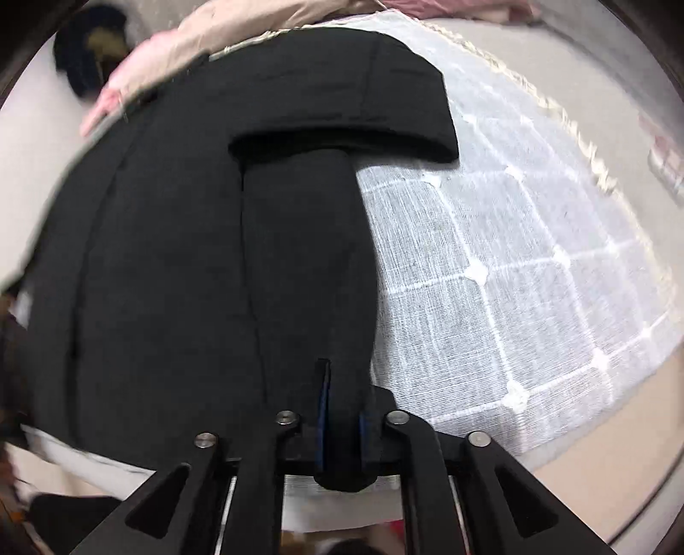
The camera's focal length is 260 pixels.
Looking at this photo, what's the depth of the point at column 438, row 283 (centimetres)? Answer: 13.8 centimeters
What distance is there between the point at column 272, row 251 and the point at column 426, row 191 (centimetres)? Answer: 10.5 centimeters
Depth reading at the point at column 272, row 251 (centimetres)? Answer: 14.1 centimeters
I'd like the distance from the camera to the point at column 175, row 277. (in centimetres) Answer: 15.1 centimeters
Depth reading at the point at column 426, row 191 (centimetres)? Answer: 15.8 centimeters
